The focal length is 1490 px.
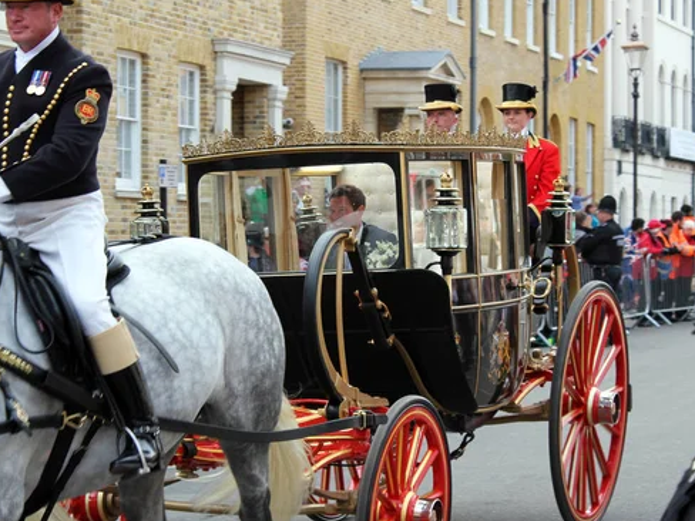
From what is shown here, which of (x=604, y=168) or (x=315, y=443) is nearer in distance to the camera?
(x=315, y=443)

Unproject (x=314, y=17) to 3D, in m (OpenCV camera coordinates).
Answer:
(-0.60, -4.34, 26.63)

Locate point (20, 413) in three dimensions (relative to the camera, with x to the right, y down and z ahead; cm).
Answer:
(-104, 49, 473)

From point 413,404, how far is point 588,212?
61.6 ft

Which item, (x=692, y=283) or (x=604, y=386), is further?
(x=692, y=283)

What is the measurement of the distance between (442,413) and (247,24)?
58.0 feet

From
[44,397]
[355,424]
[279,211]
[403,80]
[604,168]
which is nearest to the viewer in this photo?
[44,397]

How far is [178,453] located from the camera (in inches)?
259

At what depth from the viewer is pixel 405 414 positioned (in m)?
6.30

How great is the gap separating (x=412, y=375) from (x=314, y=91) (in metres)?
19.9

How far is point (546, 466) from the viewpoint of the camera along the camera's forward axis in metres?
9.83

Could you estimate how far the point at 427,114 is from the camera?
9457 mm

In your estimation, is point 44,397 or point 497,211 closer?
point 44,397

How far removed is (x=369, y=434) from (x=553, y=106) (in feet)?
114

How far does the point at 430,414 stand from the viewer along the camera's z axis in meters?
6.53

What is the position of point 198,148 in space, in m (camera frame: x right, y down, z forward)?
(-0.76, -0.57, 7.57)

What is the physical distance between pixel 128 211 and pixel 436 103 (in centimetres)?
1217

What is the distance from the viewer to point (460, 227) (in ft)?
22.7

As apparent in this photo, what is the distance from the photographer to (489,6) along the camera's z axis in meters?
35.7

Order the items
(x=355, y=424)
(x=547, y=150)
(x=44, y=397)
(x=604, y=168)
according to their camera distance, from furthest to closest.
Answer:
(x=604, y=168) > (x=547, y=150) > (x=355, y=424) > (x=44, y=397)

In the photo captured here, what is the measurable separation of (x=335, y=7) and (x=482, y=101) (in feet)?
26.4

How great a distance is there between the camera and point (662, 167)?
5502 centimetres

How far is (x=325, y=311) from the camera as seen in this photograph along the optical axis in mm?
7099
